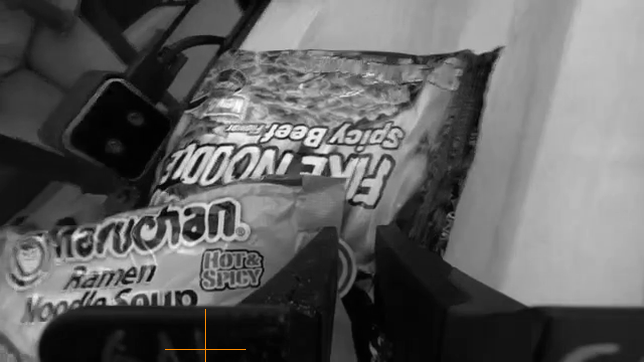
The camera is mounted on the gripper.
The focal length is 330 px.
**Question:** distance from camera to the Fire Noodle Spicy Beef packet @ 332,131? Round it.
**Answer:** 0.12 m

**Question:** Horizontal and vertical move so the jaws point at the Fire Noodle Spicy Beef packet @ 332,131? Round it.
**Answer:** 0.01 m left, 0.03 m up

